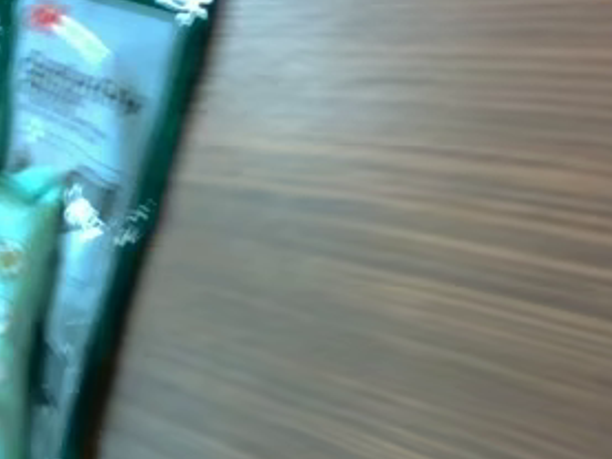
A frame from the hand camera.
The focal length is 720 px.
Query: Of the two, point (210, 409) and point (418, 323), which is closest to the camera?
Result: point (418, 323)
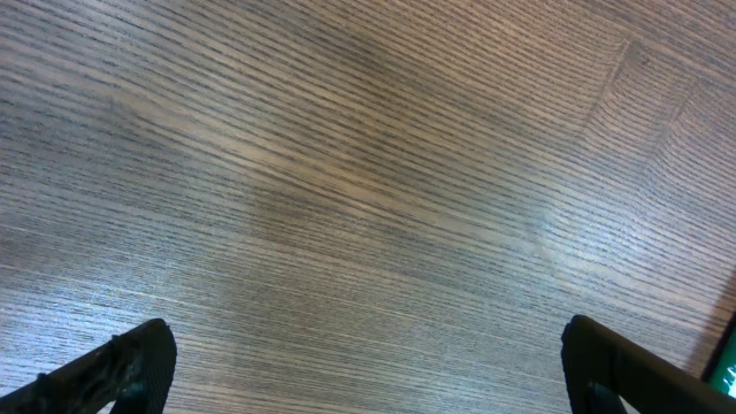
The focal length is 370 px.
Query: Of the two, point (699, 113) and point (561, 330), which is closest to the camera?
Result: point (561, 330)
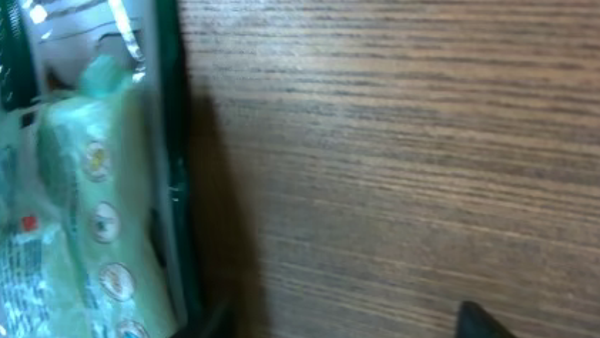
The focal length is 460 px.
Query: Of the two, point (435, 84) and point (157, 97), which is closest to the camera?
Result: point (435, 84)
